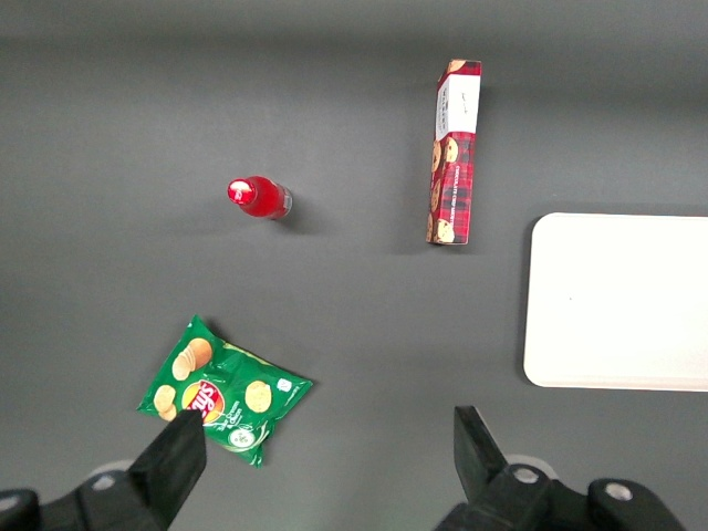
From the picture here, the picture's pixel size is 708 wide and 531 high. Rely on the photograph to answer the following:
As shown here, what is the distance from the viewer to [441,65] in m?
0.629

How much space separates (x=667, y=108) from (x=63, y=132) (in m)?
0.902

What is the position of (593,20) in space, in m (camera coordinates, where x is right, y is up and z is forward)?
(0.342, 0.363, 0.617)

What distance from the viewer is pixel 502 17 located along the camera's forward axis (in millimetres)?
620

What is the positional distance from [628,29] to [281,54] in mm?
505

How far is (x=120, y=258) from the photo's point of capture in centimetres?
66.4

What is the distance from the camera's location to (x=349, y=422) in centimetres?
67.9

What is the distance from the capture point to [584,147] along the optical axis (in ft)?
2.081

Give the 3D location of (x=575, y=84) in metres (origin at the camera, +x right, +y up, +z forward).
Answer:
(0.321, 0.275, 0.627)

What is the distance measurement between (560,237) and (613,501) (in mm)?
615

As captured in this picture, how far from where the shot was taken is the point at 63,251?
2.180 feet

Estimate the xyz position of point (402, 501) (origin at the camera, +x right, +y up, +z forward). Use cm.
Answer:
(7.2, -37.2, 69.0)

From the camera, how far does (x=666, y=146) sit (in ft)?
2.070

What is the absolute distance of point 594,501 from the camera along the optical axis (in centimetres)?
9.4

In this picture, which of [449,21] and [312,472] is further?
[312,472]

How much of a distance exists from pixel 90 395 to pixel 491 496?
29.96 inches

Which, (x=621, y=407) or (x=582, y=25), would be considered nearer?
(x=582, y=25)

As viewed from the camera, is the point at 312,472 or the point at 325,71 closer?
the point at 325,71

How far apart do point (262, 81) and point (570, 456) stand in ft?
2.460

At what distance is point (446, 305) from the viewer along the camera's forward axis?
0.660 m

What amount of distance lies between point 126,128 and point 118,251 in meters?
0.187
